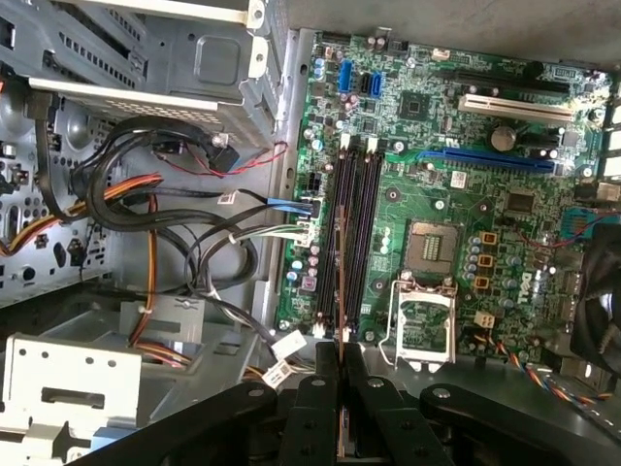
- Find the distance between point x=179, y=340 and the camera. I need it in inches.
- About 10.9 inches.
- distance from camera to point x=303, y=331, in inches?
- About 12.6 inches.
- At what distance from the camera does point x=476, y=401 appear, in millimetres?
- About 105 millimetres.
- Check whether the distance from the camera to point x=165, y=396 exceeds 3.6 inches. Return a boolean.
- True
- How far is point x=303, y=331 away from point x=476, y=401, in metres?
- About 0.223 metres.
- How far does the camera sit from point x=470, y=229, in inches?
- About 12.4 inches.
